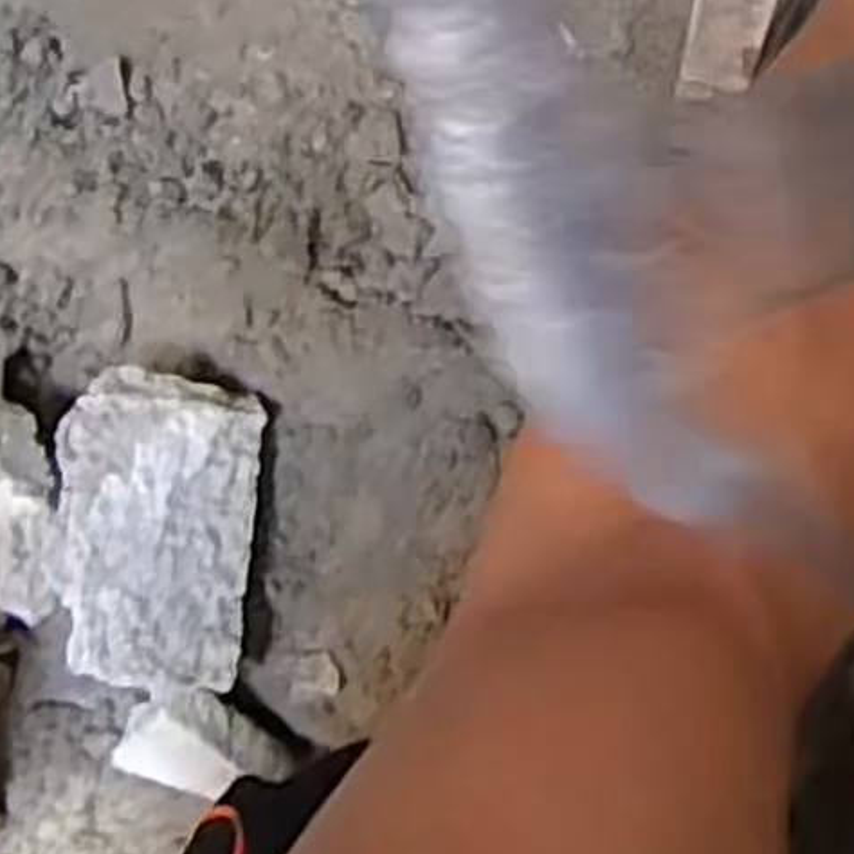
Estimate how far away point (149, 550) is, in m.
0.638
